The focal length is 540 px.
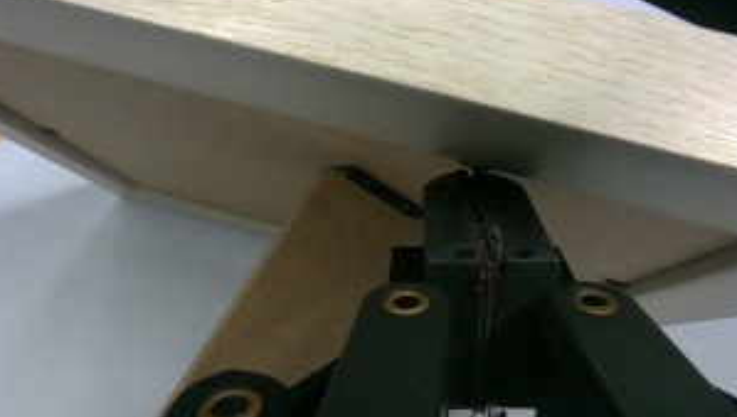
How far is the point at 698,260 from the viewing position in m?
0.149

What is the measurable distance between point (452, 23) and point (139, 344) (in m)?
0.210

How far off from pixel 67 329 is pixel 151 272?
4.0cm

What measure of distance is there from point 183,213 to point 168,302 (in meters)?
0.050

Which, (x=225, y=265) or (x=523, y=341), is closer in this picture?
(x=523, y=341)

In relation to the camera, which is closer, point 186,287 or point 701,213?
point 701,213

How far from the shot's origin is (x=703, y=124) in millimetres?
85

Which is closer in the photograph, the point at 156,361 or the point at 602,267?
the point at 602,267

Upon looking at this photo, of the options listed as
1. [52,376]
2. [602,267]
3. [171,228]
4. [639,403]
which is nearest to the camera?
[639,403]

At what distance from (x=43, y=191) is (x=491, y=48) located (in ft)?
0.923

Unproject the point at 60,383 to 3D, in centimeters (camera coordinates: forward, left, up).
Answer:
(22.9, 12.4, -7.1)

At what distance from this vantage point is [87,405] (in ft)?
0.732

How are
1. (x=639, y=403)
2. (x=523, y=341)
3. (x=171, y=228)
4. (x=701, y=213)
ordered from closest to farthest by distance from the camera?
1. (x=639, y=403)
2. (x=523, y=341)
3. (x=701, y=213)
4. (x=171, y=228)

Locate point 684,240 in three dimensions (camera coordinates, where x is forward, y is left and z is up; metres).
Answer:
(0.143, -0.089, -0.009)

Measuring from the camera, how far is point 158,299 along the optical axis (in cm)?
25.2

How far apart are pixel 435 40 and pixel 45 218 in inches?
10.39

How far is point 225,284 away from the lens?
257 millimetres

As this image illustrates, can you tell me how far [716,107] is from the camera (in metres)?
0.085

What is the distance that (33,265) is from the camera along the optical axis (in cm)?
26.4

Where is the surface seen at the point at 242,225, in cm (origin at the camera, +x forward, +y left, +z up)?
(27.5, 6.2, -0.9)

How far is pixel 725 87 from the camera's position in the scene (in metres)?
0.086

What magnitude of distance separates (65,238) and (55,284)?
0.026 meters

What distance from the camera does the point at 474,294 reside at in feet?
0.250
